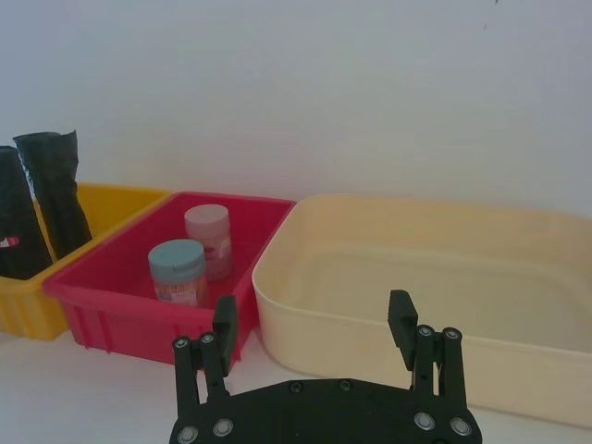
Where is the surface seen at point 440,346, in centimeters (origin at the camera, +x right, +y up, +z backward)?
(5.5, -4.8, -13.8)

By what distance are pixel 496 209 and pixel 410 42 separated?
228mm

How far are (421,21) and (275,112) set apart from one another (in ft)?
0.69

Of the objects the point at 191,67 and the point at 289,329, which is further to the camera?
the point at 191,67

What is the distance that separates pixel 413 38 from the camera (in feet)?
1.41

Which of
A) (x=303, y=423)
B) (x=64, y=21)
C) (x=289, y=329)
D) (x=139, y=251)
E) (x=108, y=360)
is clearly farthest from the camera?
(x=64, y=21)

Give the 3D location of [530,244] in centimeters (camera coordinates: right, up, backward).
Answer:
(29.0, -2.9, -44.9)

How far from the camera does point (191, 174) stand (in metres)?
0.57

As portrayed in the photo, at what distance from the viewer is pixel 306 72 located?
0.47m

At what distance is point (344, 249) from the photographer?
49.9 centimetres

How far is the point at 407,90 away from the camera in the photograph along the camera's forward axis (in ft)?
1.49

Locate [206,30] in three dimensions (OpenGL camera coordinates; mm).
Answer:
(-119, 254, -480)

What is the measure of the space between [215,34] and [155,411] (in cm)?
44.1

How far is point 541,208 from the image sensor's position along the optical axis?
1.549 ft

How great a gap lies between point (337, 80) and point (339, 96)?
2.0 cm

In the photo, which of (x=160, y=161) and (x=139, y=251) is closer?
(x=139, y=251)

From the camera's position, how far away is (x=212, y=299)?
0.41 meters

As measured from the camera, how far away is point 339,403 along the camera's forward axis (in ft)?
0.35

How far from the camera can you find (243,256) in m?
0.48

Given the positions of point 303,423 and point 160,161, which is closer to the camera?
point 303,423

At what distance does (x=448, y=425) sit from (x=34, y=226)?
1.444 feet

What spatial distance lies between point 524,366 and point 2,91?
78.8 cm

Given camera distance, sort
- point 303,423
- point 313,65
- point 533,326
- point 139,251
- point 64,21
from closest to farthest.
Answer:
point 303,423 → point 533,326 → point 139,251 → point 313,65 → point 64,21
